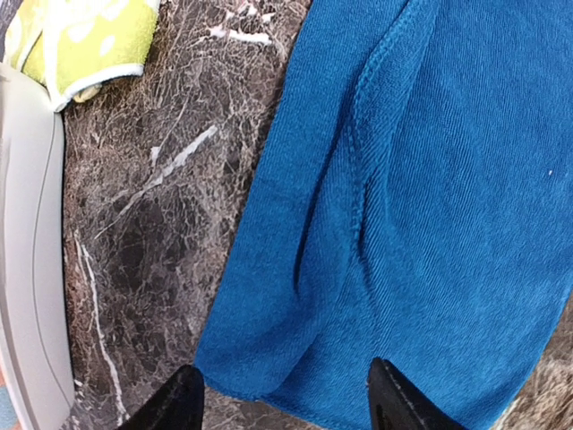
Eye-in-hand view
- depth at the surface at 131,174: 17.2 centimetres
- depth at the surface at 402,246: 13.3 centimetres
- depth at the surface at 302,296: 14.2 centimetres
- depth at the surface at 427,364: 13.4 centimetres
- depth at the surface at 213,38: 15.0 centimetres
